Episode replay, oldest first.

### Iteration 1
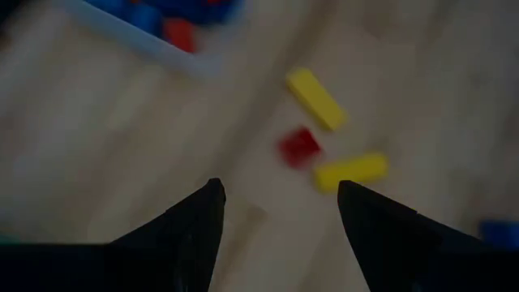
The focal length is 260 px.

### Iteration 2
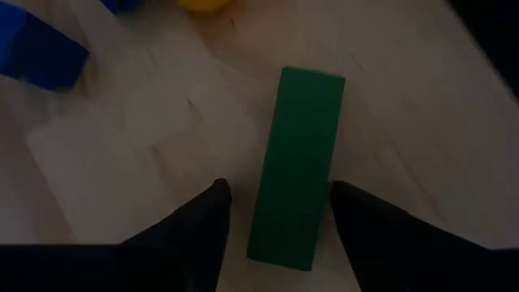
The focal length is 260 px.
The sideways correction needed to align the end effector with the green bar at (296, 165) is 0.3 centimeters right.
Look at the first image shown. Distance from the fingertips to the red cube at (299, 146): 14.9 centimeters.
